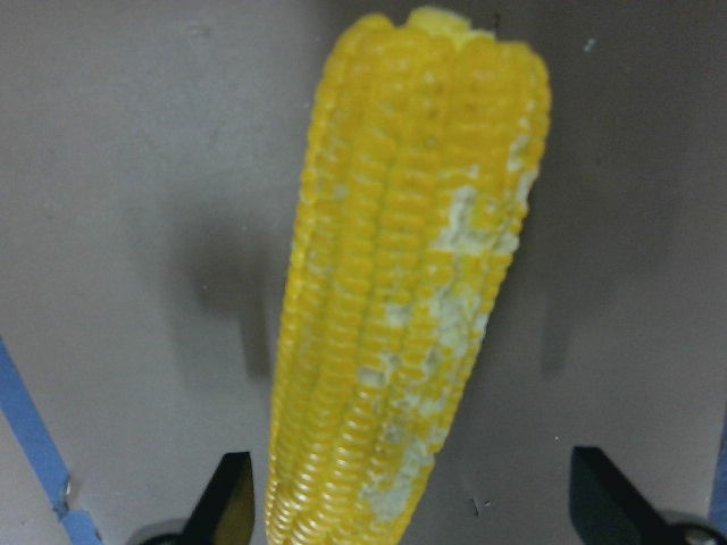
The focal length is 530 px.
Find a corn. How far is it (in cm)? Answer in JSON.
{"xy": [429, 124], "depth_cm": 10.2}
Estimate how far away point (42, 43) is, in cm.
12.2
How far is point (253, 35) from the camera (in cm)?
12.6
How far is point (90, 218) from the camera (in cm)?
14.1
